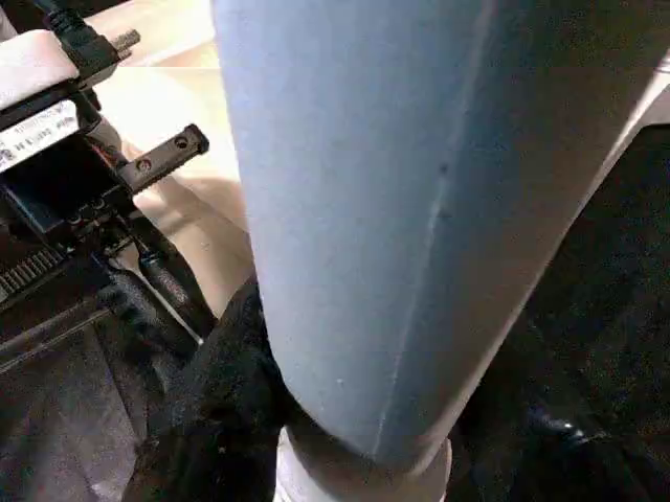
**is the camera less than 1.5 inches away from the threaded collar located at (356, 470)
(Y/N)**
N

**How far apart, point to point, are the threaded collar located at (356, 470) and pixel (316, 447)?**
0.4 inches

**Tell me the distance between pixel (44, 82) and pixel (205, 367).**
4.9 inches

